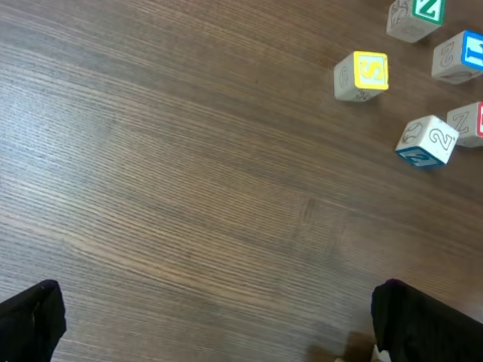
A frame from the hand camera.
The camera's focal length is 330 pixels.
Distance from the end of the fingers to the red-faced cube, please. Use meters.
~0.289 m

